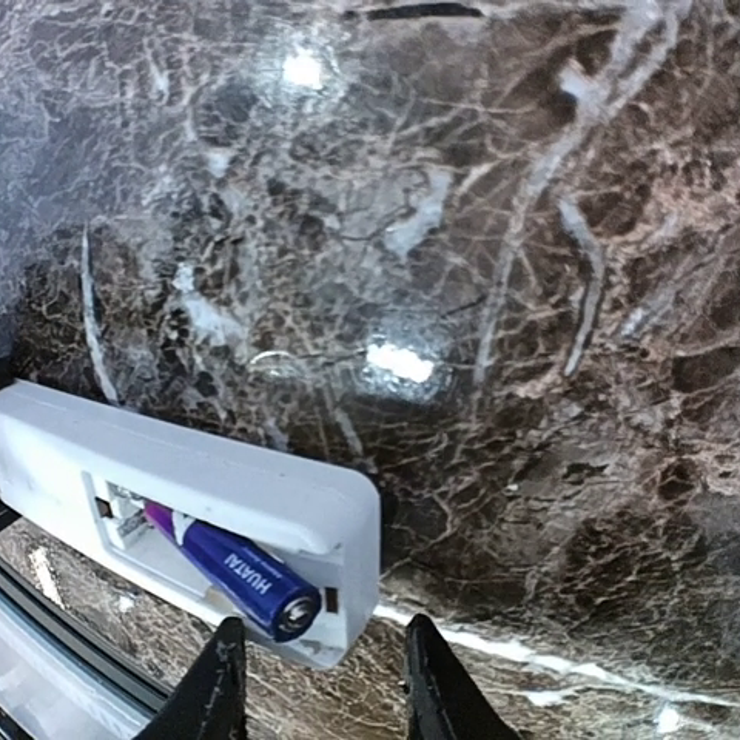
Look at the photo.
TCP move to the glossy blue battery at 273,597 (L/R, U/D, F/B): Left by 0.3 inches; up by 0.9 inches; back by 0.3 inches.
